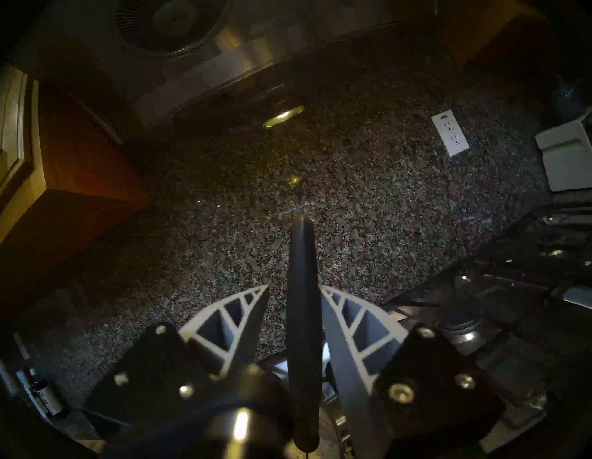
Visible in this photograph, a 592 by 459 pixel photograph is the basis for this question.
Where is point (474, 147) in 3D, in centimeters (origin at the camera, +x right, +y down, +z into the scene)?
(47.9, -21.0, 51.8)

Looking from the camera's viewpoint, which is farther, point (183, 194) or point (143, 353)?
point (183, 194)

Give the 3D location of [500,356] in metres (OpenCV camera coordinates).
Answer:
(0.243, 0.151, 0.205)

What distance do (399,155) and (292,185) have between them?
26.9 centimetres

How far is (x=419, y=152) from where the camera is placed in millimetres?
519

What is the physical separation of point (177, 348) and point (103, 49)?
0.49 metres

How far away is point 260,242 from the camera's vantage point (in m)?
0.52

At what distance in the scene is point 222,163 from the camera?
0.52 m

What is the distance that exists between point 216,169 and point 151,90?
22.2cm

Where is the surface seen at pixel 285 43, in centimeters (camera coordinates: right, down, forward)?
(-1.4, -40.8, 45.0)

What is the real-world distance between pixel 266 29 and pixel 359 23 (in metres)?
0.23

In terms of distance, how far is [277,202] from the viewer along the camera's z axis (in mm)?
520

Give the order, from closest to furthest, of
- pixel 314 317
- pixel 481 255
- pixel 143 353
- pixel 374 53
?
pixel 143 353
pixel 314 317
pixel 481 255
pixel 374 53

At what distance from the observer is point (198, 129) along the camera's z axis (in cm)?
51.5

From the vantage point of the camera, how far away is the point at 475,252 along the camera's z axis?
45.6 centimetres

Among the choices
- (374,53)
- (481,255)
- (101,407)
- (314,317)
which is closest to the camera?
(101,407)

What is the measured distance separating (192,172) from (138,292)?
329 mm

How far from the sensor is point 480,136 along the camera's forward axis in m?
0.52

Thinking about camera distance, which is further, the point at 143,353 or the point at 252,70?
the point at 252,70

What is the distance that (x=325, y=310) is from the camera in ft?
0.34

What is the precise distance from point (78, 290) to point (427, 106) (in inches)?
41.52

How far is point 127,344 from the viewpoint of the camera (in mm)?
525

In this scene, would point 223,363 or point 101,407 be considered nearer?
point 101,407
